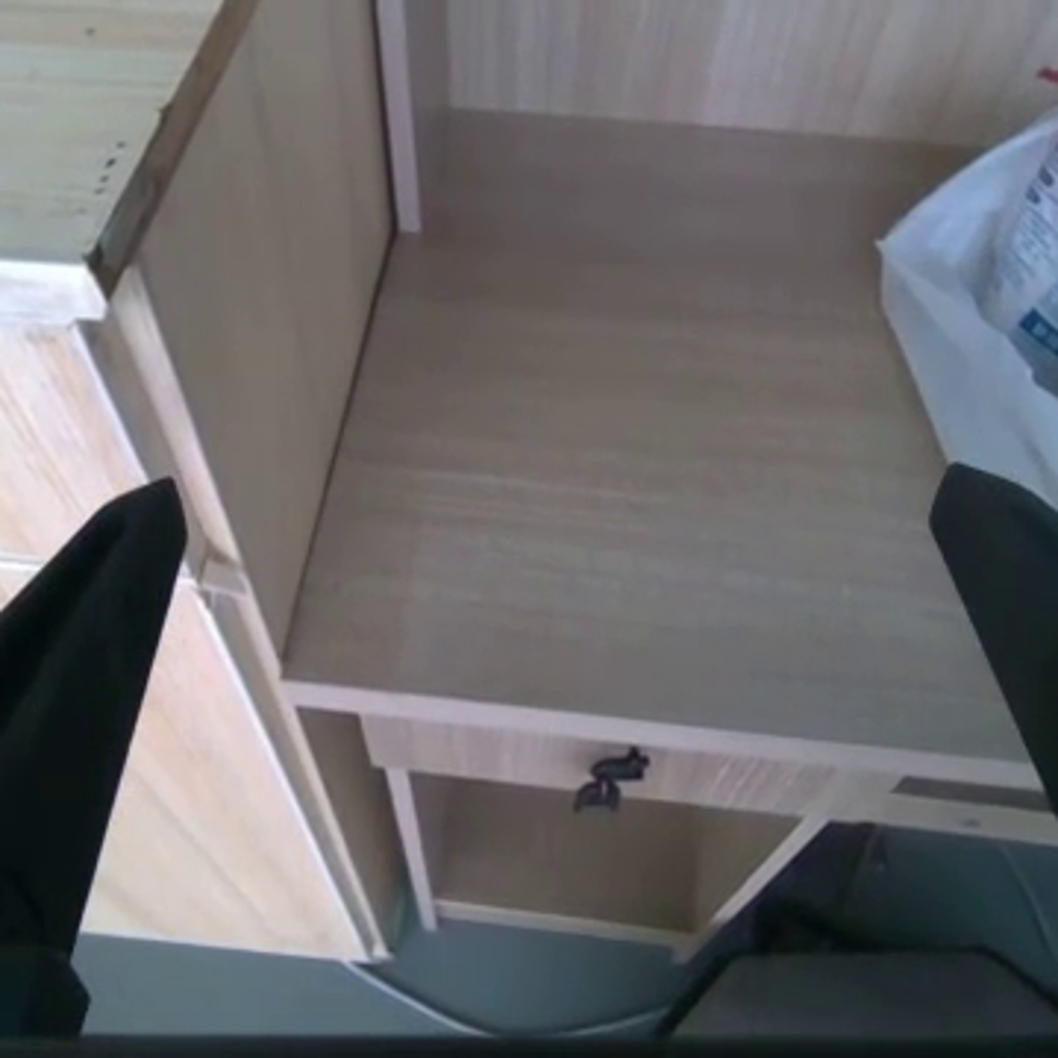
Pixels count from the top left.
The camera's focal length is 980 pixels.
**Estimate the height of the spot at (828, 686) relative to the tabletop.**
The spot at (828, 686) is 0.0 cm above the tabletop.

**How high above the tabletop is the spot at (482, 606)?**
Measured up from the tabletop, the spot at (482, 606) is at 0.0 cm.

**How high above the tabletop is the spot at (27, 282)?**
Relative to the tabletop, the height of the spot at (27, 282) is 25.0 cm.

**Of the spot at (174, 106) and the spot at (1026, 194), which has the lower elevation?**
Of the spot at (174, 106) and the spot at (1026, 194), the spot at (1026, 194) is lower.

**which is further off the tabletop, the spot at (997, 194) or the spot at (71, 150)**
The one that's higher is the spot at (71, 150).

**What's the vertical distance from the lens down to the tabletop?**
The lens's height over the tabletop is 41.7 cm.

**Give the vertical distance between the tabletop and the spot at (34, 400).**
The spot at (34, 400) is 20.3 cm above the tabletop.

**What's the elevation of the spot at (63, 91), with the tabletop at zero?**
Relative to the tabletop, the height of the spot at (63, 91) is 25.5 cm.

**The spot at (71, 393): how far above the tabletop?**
Relative to the tabletop, the height of the spot at (71, 393) is 20.7 cm.

